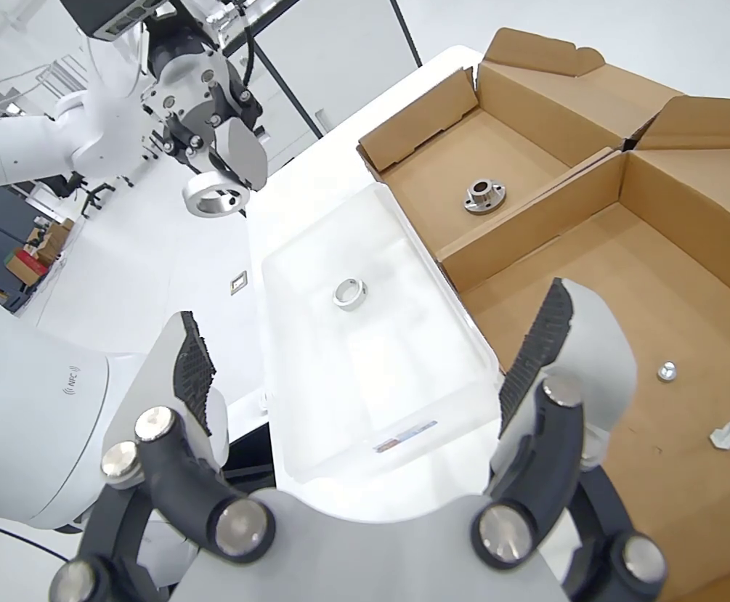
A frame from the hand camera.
[request] Can you tell me which is farther away, the spot at (398, 184) or the spot at (421, 12)?
[reply] Farther: the spot at (421, 12)
[request] So how far away from us is the spot at (340, 437) in this picture? Give it in cm.
[reply] Its depth is about 39.5 cm.
[request] The spot at (398, 184) from the spot at (421, 12), distance? Give it in cm.
[reply] Somewhere around 289.4 cm.
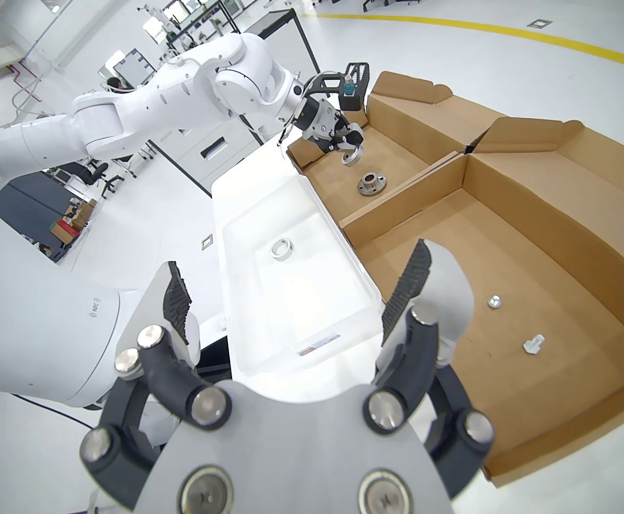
[request] Can you tell me which is farther away, the flange at (371, 184) or the spot at (391, 37)?
[reply] Farther: the spot at (391, 37)
[request] So how far away from us is the spot at (317, 175) in this picture? Give it in cm.
[reply] Its depth is about 56.8 cm.
[request] The spot at (317, 175) from the flange at (371, 184), distance? Give it in cm.
[reply] Somewhere around 16.3 cm.
